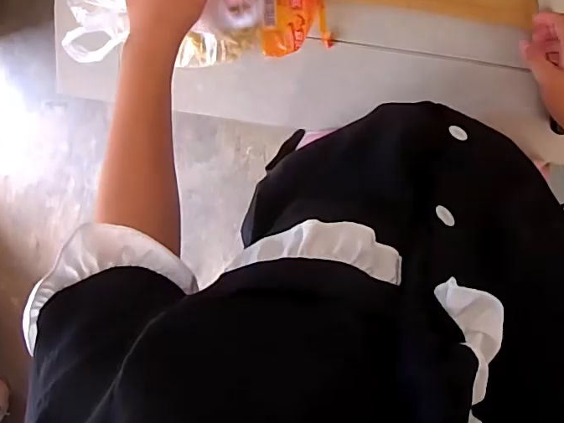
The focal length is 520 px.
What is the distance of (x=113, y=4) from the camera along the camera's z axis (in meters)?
0.49

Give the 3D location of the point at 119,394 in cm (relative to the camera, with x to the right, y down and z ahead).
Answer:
(-7.3, 8.5, 21.5)

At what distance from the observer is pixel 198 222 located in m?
1.82

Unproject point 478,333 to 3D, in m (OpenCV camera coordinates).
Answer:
(0.085, 0.056, 0.211)

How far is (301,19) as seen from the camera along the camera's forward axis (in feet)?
1.69

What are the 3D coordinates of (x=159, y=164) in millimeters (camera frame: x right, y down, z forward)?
(-103, -37, 422)

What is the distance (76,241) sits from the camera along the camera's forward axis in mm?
320

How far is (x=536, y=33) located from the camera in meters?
0.47

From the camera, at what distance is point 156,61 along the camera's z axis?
401 mm

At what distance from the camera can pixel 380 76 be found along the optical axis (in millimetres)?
568

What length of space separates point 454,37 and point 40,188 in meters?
1.74

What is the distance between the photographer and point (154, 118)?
1.348 ft

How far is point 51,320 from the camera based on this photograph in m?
0.32
